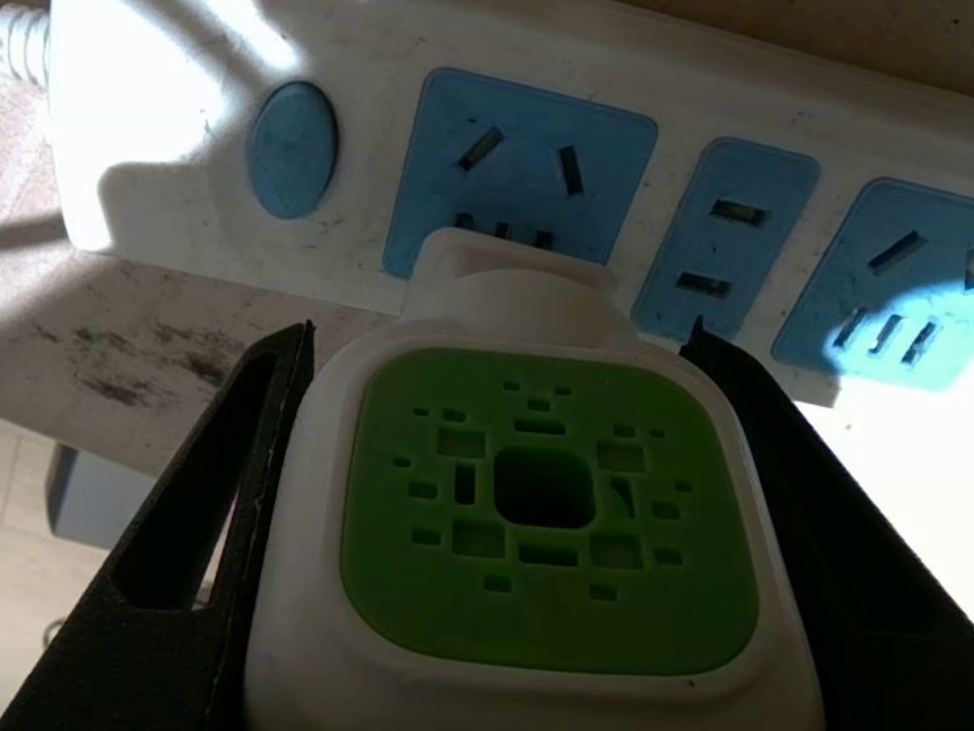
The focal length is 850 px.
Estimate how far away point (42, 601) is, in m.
1.280
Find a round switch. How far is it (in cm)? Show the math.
Position in the image: (290, 150)
Endpoints: (292, 82), (292, 219)
Span in the image = 219 − 82 = 137 px
Actual span ≈ 2.1 cm
Distance = focal length × actual span / span in the image = 850 × 2.1 / 137 = 13.0 cm
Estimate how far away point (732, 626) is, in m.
0.079
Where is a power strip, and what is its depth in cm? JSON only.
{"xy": [369, 46], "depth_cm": 11.9}
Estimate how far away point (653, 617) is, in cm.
7.9
